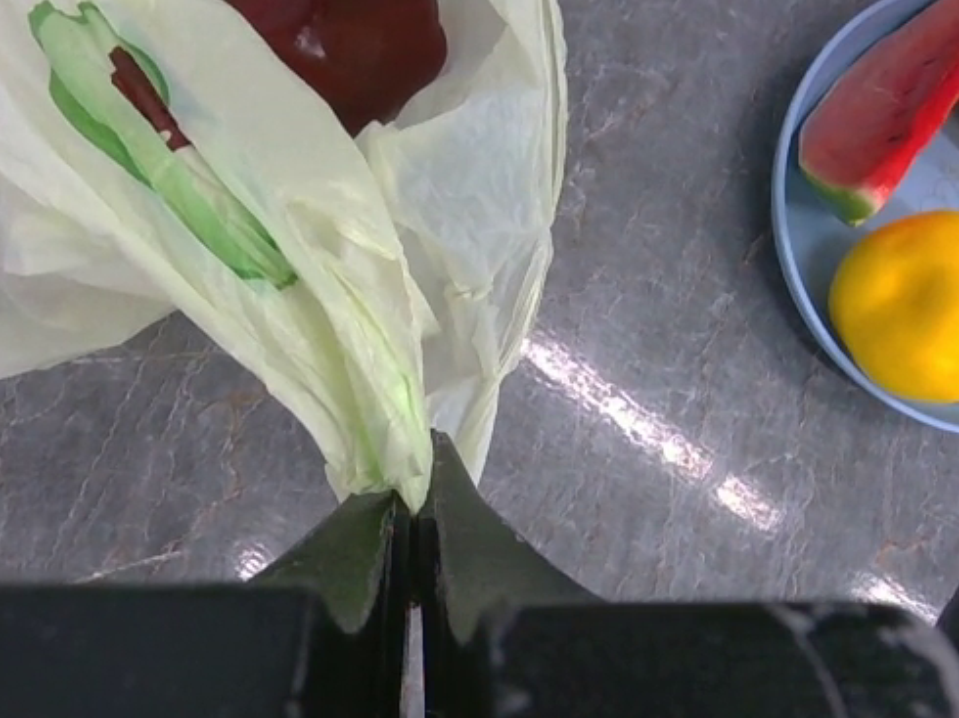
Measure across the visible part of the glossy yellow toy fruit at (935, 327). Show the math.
Actual span ≈ 7.2 cm
Endpoints: (935, 212), (935, 402)
Apparent span = 402 − 212 = 190 px
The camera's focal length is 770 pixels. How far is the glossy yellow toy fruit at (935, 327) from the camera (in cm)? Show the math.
Distance from the camera = focal length × actual span / apparent span = 770 × 7.2 / 190 = 29.2 cm
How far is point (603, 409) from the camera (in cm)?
32.6
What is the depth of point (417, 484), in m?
0.115
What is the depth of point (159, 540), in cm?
29.9
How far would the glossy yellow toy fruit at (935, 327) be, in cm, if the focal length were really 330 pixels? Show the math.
Distance from the camera = focal length × actual span / apparent span = 330 × 7.2 / 190 = 12.5 cm
